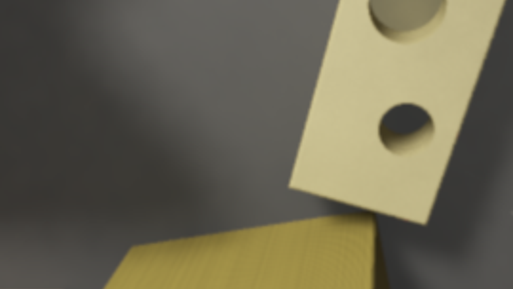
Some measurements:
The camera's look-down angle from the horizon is 69 deg.
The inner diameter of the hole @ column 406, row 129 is 0.5 in.
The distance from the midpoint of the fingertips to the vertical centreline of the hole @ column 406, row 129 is 1.3 in.
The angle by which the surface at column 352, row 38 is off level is 0 deg.
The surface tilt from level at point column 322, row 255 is 90 deg.
